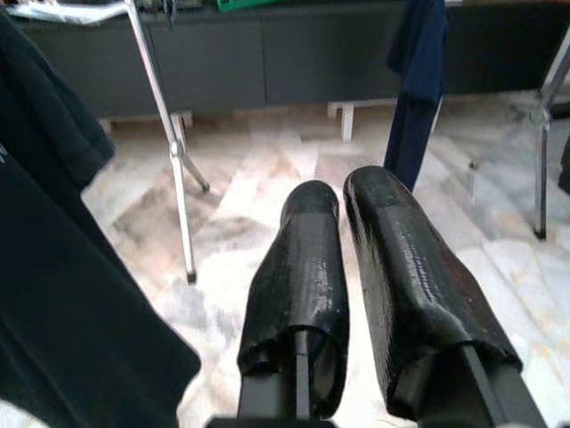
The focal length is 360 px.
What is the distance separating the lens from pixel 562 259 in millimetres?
1019

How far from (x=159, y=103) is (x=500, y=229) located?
1.063m

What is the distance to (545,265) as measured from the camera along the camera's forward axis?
1.007 metres

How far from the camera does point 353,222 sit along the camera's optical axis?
0.086 m

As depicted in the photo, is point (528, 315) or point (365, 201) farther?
point (528, 315)

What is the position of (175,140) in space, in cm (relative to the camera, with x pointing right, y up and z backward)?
(-29.8, 18.3, -94.7)

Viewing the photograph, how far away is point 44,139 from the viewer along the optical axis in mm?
291

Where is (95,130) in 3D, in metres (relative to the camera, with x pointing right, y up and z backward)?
(-0.172, 0.070, -0.317)

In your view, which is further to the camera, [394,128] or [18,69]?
[394,128]

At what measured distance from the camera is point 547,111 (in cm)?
102.2

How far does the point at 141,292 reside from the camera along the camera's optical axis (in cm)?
42.7

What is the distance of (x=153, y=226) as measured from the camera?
1.169 metres

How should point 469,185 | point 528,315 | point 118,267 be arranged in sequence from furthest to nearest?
1. point 469,185
2. point 528,315
3. point 118,267

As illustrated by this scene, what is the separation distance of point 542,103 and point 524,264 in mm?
464

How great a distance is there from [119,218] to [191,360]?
807mm

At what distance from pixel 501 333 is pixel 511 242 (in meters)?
1.190

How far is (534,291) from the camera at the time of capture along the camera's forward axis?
3.095ft

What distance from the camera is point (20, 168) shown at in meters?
0.268

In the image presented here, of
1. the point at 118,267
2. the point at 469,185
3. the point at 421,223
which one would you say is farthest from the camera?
the point at 469,185

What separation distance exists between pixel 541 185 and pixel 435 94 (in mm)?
516

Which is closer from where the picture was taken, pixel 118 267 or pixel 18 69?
pixel 18 69

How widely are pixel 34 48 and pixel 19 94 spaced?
40 mm

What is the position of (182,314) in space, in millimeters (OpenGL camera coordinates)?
(-272, -270, -913)
